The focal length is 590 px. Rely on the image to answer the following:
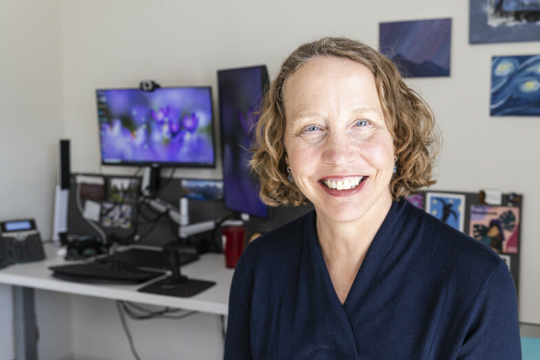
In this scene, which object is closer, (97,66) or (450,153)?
(450,153)

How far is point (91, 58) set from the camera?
3.11 meters

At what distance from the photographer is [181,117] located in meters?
2.72

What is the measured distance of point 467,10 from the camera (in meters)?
2.25

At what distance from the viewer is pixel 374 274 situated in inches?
46.3

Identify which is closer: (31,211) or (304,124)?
(304,124)

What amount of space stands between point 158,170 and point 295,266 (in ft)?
5.61

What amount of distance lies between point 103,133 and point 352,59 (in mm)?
2010

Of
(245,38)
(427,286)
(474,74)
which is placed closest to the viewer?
(427,286)

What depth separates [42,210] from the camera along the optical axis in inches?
122

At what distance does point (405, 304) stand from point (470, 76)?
141cm

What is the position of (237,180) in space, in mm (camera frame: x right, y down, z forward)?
(-137, 1, 2450)

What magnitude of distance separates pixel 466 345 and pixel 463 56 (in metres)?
1.50

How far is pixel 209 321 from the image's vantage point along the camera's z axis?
9.49ft

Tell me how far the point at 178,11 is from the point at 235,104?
28.9 inches

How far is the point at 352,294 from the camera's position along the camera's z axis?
1177 millimetres

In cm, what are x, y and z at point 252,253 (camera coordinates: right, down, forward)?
(-4, 17, 137)

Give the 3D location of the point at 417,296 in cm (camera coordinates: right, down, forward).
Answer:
(28, 22, 112)

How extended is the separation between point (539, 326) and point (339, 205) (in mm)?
1410

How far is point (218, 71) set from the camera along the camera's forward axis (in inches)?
96.6

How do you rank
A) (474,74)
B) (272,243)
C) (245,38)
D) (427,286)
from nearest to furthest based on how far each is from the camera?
(427,286)
(272,243)
(474,74)
(245,38)

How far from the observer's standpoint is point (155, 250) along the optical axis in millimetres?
2872
